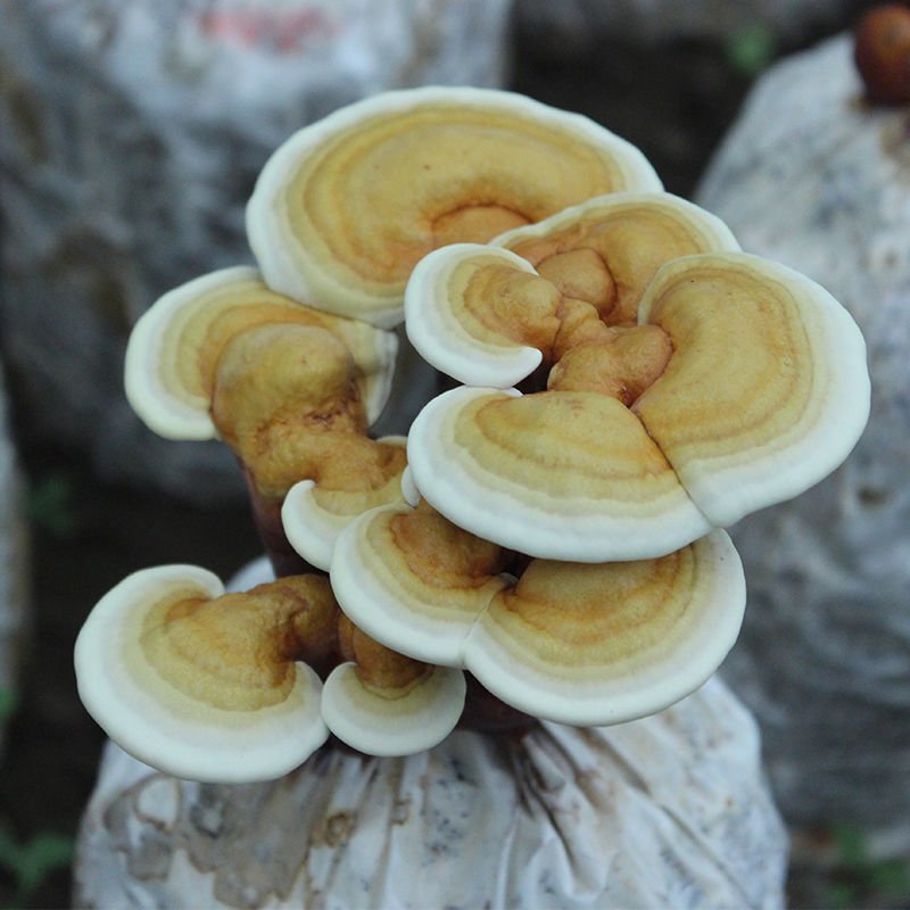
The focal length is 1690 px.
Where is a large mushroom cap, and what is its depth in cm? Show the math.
Position in the image: (625, 381)
Endpoints: (423, 408), (863, 371)
Size in pixels = sqrt((863 - 423)^2 + (408 - 371)^2) = 442 px
Real size: about 7.4 cm
Depth = focal length * real size / size in pixels = 1690 * 7.4 / 442 = 28.3 cm
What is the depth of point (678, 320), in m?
0.292
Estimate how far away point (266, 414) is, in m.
0.324
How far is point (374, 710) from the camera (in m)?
0.307
